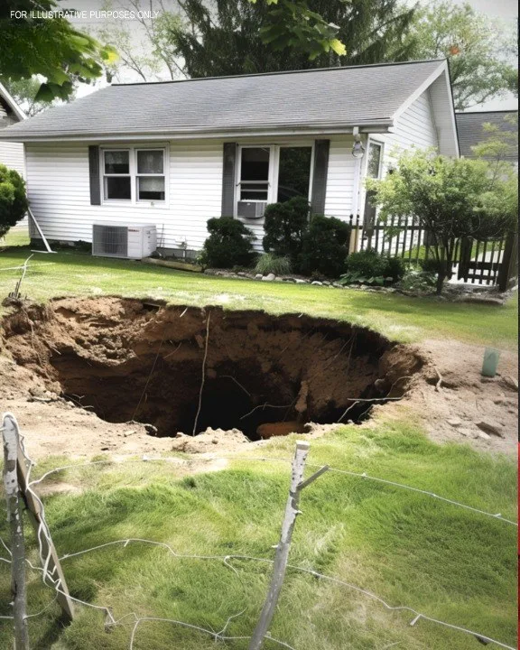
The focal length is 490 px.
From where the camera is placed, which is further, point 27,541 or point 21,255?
point 21,255

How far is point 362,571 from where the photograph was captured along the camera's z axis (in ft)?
5.71

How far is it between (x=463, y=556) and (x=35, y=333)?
12.7 ft

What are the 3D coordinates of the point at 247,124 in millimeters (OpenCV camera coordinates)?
(-170, -2803, 6875)

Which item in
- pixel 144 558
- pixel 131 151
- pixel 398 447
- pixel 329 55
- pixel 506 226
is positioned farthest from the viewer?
pixel 131 151

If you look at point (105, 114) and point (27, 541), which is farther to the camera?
point (105, 114)

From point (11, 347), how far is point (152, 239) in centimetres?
433

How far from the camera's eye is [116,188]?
9.42 m

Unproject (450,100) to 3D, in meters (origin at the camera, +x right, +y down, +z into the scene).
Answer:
(1.74, -2.06, 4.52)

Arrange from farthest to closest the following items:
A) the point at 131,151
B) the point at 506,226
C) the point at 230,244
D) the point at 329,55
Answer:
the point at 131,151
the point at 230,244
the point at 506,226
the point at 329,55

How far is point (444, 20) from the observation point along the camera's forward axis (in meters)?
3.15

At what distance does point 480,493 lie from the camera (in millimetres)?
2209

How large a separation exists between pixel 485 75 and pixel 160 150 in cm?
665

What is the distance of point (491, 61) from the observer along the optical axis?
9.11 ft

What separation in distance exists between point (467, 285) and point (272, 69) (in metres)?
3.82

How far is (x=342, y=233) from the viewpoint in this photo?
698 cm

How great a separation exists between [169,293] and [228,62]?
2.30m

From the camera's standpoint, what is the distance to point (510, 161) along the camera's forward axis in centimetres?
341

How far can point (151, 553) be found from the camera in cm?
181

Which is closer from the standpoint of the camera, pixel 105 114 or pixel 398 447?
pixel 398 447

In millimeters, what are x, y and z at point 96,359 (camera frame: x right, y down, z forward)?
(-1536, 326, 4617)

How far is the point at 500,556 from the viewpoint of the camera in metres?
1.81

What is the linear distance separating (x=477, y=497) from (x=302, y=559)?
888 mm
